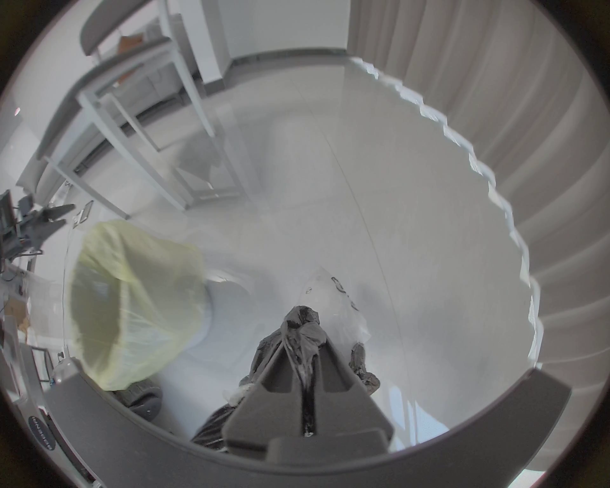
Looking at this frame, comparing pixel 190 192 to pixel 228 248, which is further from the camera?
pixel 190 192

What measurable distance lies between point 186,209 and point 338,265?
594 mm

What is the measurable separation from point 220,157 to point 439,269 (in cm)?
99.4

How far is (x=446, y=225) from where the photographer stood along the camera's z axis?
49.1 centimetres

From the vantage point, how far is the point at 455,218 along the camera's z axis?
1.650ft

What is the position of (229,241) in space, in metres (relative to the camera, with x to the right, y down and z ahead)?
(-0.230, -0.009, 0.483)

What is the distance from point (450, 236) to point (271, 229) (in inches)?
24.63

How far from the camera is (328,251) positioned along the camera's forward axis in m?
0.46

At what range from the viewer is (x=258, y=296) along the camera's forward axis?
0.41m

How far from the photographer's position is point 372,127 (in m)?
0.78

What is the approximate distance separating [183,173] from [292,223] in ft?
2.11

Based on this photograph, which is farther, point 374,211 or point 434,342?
point 374,211

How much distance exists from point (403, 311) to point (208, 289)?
54.0 centimetres

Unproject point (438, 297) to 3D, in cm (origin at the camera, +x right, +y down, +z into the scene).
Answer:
(39.3, 15.3, 38.7)

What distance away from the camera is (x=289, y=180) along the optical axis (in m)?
0.59

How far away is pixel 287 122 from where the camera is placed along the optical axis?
80.7 centimetres

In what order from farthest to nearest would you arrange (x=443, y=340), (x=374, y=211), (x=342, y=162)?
(x=342, y=162) → (x=374, y=211) → (x=443, y=340)

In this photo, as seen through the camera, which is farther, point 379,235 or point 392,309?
point 379,235

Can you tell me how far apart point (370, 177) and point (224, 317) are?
0.68m

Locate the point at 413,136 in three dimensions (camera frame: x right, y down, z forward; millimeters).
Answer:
(655, -651, 765)

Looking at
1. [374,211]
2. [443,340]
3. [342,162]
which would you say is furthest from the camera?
[342,162]

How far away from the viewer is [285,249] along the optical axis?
467 millimetres

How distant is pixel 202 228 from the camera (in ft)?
1.67
